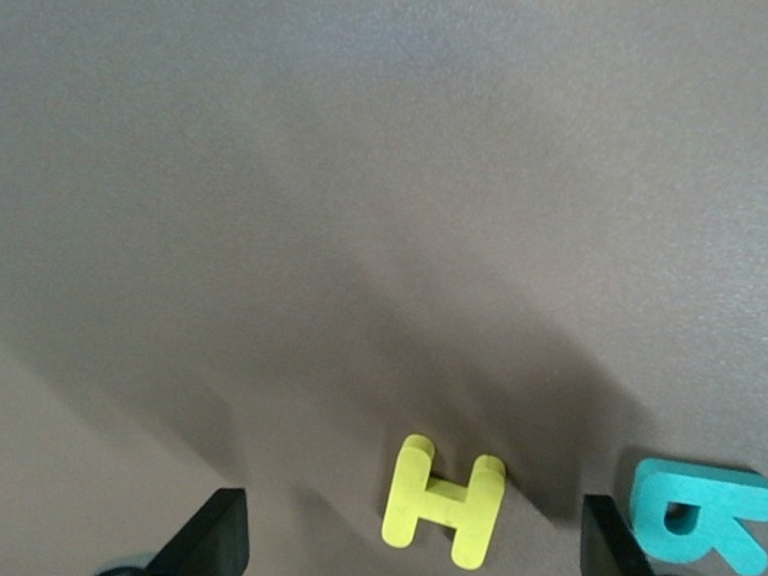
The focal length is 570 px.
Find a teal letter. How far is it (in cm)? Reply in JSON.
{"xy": [721, 497], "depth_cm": 14.2}
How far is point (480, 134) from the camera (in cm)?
13.7
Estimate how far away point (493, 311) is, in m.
0.146
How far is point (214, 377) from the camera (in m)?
0.163
